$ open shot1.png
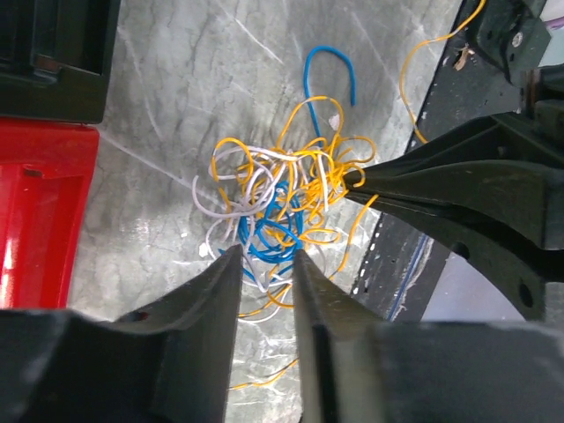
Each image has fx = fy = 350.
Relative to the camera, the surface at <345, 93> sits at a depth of 7.9 inches.
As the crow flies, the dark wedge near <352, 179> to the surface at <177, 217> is 3.6 inches.
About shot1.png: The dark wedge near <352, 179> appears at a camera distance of 7.1 inches.
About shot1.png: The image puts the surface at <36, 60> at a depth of 3.4 inches.
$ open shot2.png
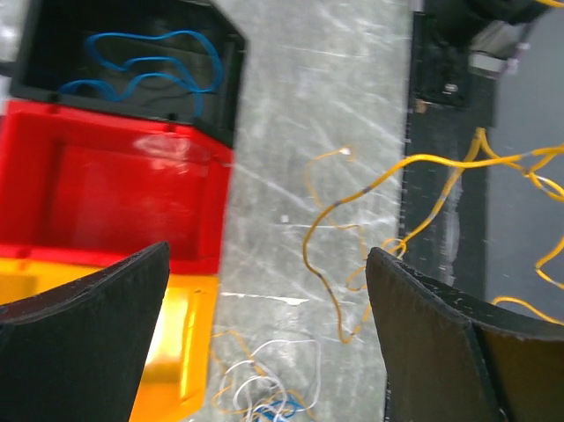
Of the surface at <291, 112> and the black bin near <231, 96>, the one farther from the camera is the surface at <291, 112>.
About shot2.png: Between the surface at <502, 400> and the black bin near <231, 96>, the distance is 12.8 inches.
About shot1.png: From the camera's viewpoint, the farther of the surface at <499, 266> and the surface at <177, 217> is the surface at <177, 217>.
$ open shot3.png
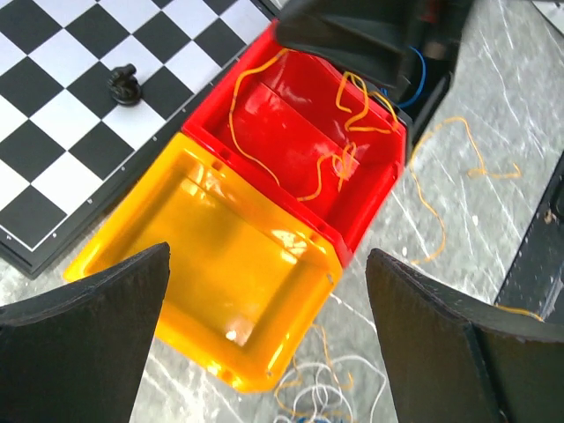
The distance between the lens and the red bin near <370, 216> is 12.5 inches.
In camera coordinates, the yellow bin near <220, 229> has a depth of 12.4 inches.
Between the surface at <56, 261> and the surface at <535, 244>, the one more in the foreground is the surface at <56, 261>.
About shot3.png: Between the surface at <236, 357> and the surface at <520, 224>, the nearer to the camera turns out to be the surface at <236, 357>.
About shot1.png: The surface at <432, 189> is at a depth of 5.4 inches.
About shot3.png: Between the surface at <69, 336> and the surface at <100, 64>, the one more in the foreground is the surface at <69, 336>.
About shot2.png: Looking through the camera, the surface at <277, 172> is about 14.9 inches away.
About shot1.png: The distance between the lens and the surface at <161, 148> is 6.2 inches.
